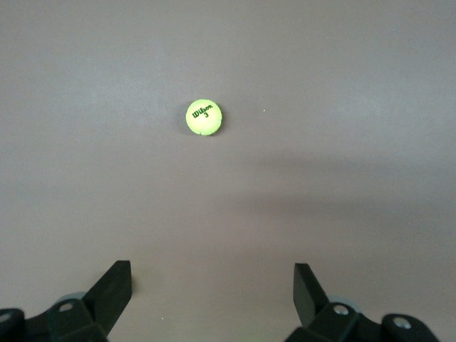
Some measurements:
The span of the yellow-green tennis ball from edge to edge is 6.7 centimeters.
